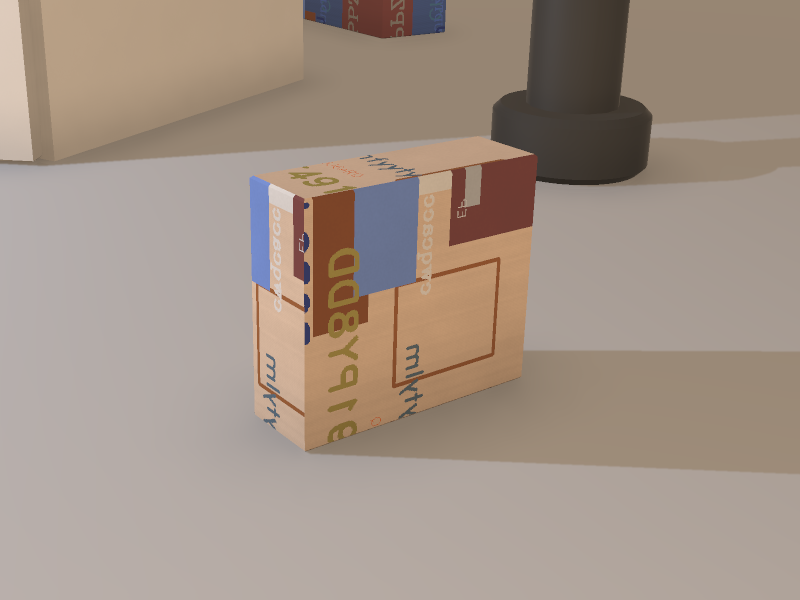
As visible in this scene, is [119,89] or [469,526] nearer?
[469,526]

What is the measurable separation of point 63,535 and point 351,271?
107mm

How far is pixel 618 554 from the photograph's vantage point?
30.4 cm

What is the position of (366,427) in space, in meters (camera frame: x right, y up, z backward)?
(-0.010, -0.040, -0.361)

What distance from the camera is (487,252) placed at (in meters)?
0.369

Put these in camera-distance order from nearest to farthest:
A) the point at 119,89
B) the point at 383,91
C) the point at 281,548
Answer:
1. the point at 281,548
2. the point at 119,89
3. the point at 383,91

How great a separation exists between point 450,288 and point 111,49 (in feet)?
1.216

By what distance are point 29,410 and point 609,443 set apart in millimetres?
183

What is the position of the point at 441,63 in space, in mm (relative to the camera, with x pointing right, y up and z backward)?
(33, 188, -925)

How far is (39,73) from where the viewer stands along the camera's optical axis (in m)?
0.617

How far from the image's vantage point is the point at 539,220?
0.561m

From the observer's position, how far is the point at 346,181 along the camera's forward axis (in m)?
0.335

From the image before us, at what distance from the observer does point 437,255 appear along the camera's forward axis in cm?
35.6

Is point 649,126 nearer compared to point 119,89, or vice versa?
point 649,126

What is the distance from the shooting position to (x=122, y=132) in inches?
26.78

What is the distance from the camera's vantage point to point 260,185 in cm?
33.5

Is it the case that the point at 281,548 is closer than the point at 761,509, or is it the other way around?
the point at 281,548

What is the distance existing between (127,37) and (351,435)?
0.391 m

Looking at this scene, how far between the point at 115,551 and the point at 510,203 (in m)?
0.160

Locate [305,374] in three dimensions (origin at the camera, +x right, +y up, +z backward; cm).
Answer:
(-2.8, -2.2, -33.8)

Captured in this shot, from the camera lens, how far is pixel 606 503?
1.072 ft

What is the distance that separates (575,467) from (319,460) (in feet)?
0.250

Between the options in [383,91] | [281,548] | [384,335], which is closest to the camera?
[281,548]
